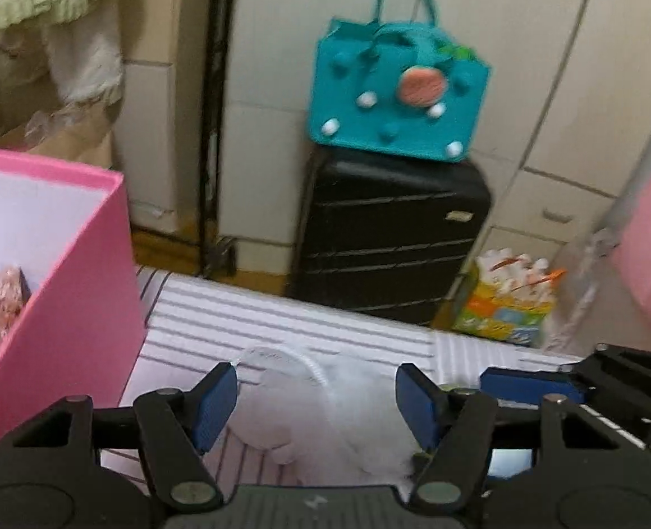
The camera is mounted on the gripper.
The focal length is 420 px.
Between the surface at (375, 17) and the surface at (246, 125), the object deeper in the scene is the surface at (246, 125).
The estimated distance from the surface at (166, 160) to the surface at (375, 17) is 0.674 m.
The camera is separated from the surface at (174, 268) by 1.174 m.
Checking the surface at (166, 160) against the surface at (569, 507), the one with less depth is the surface at (569, 507).
